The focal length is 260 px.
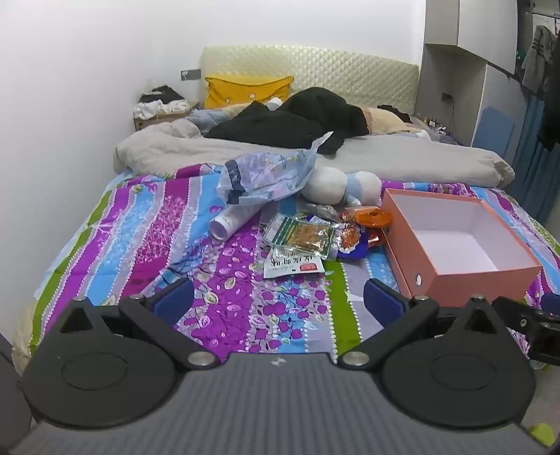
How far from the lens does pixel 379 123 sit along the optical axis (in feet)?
4.26

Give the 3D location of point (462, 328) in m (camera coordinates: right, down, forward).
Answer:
(0.060, 0.036, 0.065)

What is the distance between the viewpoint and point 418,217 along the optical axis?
63.1 cm

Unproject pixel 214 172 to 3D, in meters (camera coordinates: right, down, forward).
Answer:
(-0.199, -0.142, 0.778)

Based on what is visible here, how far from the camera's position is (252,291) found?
46.3cm

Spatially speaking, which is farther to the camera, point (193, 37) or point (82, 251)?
point (193, 37)

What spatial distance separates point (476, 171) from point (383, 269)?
81.7cm

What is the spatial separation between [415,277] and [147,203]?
2.309 feet

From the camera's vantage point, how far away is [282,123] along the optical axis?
0.95 meters

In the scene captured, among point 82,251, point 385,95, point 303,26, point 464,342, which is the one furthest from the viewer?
point 385,95

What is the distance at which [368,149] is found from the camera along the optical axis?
1014mm

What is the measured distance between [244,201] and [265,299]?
231 mm

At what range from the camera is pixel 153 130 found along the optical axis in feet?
3.03

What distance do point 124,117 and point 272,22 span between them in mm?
1329

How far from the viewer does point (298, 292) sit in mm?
463

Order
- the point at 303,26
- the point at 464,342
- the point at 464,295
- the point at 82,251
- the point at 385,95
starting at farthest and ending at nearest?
the point at 385,95 > the point at 303,26 > the point at 82,251 > the point at 464,295 > the point at 464,342

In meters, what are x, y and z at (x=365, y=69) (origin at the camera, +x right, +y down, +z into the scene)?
(0.690, -1.200, 1.776)

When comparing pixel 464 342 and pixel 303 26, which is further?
pixel 303 26

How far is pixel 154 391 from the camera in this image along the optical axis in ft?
0.14

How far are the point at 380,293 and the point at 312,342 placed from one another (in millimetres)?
297

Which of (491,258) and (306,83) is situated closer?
(491,258)

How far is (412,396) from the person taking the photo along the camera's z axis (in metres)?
0.04

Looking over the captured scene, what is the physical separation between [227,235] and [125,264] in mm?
240
